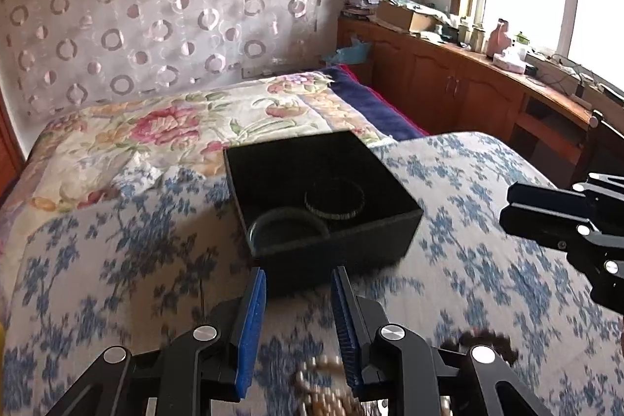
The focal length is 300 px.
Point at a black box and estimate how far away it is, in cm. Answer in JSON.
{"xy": [270, 175], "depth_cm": 28.6}
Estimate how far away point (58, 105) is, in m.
1.472
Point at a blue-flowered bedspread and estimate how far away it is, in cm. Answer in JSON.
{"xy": [131, 273], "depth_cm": 22.2}
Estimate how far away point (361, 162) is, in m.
0.277
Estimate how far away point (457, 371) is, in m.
0.063
